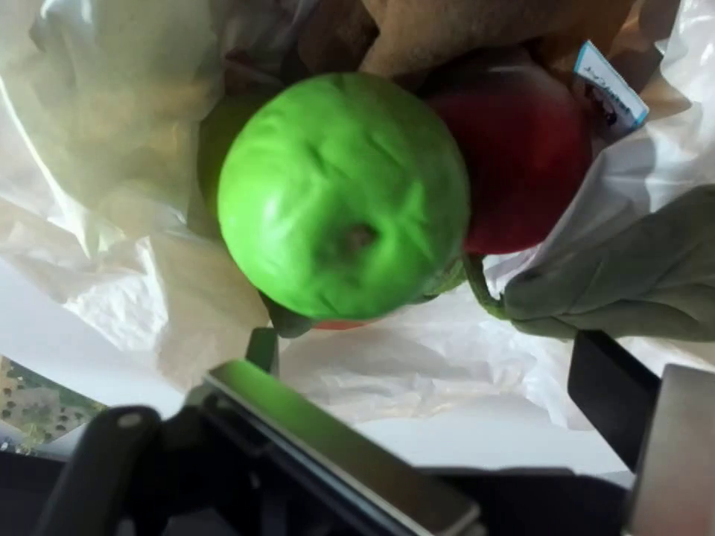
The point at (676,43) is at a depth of 7.3 inches.
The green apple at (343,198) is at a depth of 5.7 inches.
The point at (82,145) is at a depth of 7.0 inches.
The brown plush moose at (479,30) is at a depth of 7.0 inches.
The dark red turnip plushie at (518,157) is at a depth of 7.4 inches.
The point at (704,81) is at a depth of 7.2 inches.
